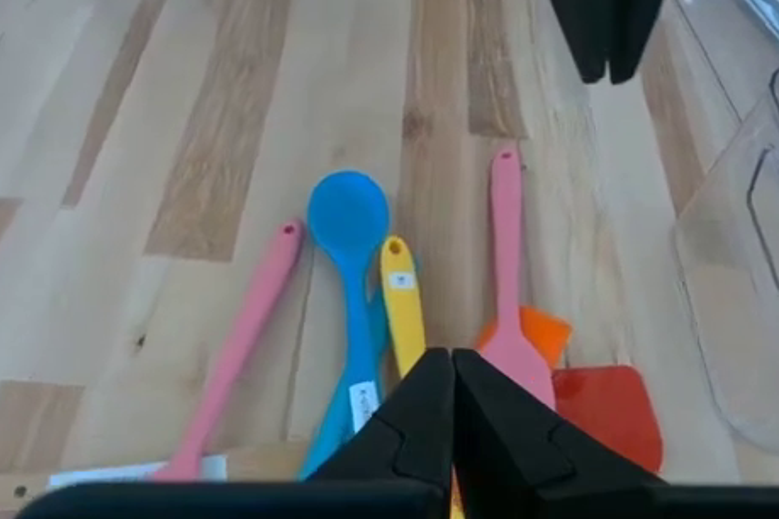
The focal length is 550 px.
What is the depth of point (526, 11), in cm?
43.8
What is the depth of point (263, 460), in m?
0.24
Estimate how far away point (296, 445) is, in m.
0.25
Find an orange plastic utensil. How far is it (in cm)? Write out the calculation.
Location: (605, 402)
Endpoints: (563, 369), (661, 434)
Span in pixels = √((661 − 563)² + (434 − 369)²) = 118 px
True span ≈ 5.5 cm
Depth = focal length × true span / span in pixels = 550 × 5.5 / 118 = 25.6 cm
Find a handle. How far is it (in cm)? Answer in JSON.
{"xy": [506, 175], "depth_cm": 33.9}
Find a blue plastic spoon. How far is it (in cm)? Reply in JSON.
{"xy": [348, 204], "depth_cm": 30.5}
